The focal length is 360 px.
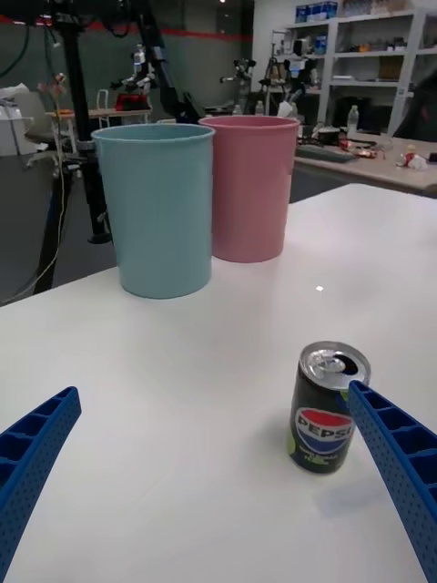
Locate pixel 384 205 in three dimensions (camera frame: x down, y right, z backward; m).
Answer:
(-0.224, 0.426, -0.905)

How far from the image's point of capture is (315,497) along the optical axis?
28.2cm

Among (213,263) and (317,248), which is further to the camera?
(317,248)

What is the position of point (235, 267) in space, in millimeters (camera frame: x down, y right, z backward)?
(-46, 32, -622)

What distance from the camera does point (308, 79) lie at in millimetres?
5353

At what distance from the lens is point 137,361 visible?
0.419 meters

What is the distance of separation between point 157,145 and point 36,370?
29.4 centimetres

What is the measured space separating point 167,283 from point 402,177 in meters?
1.431

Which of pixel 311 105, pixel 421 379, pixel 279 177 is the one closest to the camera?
pixel 421 379

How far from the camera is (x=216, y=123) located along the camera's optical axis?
626 mm

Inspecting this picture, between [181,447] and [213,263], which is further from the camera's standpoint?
[213,263]

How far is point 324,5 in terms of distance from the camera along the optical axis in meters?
6.243

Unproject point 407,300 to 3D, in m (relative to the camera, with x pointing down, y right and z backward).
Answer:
(0.010, 0.285, -0.531)

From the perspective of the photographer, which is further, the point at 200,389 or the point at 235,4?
the point at 235,4

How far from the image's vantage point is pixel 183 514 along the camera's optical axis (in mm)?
271

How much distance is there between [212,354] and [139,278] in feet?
0.559

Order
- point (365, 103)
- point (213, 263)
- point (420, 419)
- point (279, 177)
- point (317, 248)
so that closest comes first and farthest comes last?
point (420, 419) < point (279, 177) < point (213, 263) < point (317, 248) < point (365, 103)

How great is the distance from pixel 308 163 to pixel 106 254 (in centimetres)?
160.6

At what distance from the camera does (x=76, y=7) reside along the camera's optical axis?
27.31 inches

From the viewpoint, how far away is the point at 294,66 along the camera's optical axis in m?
5.359

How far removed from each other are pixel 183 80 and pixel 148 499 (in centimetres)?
825.1

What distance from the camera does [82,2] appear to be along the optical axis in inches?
27.08

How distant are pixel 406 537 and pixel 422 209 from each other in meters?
0.815
